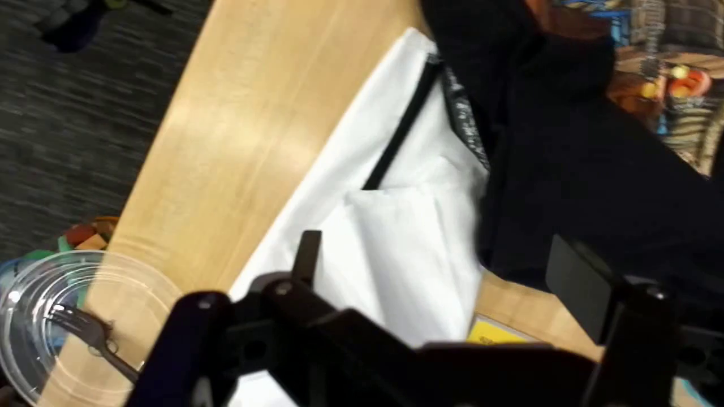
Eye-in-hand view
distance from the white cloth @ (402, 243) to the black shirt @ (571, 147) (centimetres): 15.5
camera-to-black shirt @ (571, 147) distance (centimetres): 32.2
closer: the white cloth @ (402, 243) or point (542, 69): point (542, 69)
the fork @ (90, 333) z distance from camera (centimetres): 38.3
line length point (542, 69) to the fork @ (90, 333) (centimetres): 45.1
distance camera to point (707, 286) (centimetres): 35.3
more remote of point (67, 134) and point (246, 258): point (67, 134)
